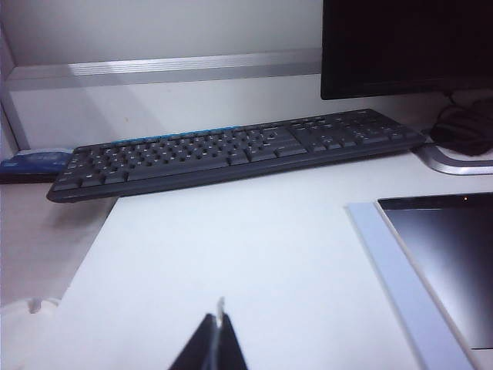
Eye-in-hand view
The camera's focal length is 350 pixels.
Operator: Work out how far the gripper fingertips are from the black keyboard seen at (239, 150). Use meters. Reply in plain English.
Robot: The gap is 0.337 m.
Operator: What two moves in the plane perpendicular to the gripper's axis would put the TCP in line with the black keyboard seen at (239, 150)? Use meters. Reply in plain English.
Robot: The gripper should go 0.010 m left and 0.088 m down.
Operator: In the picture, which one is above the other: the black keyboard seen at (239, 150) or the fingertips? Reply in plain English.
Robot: The black keyboard seen at (239, 150) appears above the fingertips in the picture.
